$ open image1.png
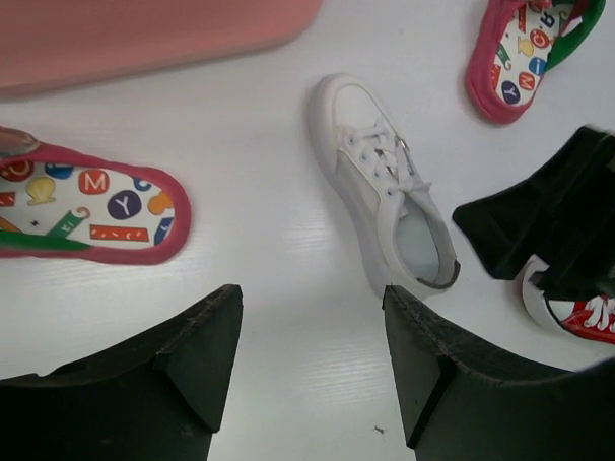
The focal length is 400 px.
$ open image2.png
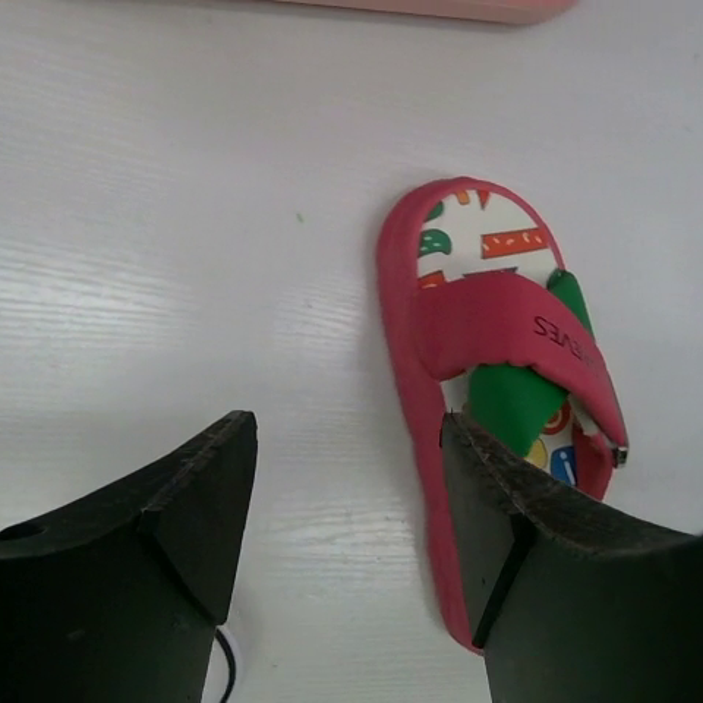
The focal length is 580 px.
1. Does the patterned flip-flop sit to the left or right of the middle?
Right.
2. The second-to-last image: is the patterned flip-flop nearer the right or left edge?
Left.
